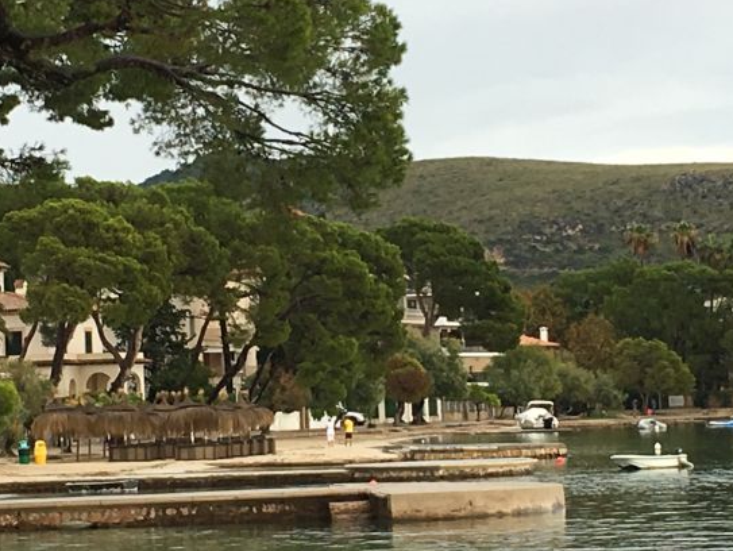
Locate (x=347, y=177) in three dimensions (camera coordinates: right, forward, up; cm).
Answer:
(-22, 2097, 116)

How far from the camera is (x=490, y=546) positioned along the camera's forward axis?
1446 inches

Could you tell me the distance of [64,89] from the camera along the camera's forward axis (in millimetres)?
20824

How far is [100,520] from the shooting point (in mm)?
42923

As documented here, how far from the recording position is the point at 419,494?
42775 mm

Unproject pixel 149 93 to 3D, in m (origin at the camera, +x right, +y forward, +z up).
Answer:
(-2.54, 20.56, 2.12)

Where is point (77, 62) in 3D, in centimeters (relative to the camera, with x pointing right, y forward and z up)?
(-337, 2051, 248)

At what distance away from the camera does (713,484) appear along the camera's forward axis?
194 ft

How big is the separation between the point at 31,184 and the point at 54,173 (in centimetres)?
41

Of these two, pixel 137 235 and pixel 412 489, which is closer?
pixel 412 489

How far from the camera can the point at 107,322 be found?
73.2 meters

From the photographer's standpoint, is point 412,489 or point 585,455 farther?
point 585,455

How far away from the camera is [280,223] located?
21595mm

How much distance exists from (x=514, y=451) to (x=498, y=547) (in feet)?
120

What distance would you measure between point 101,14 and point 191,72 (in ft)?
4.61

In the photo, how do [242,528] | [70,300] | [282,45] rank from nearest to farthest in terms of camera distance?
[282,45] < [242,528] < [70,300]

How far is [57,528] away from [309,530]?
613cm

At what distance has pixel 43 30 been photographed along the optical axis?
63.7ft

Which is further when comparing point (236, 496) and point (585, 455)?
point (585, 455)

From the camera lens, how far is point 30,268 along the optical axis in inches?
2859

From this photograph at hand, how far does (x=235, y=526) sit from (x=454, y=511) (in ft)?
17.3

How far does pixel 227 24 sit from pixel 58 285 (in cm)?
5309

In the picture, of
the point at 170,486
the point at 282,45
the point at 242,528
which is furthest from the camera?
the point at 170,486
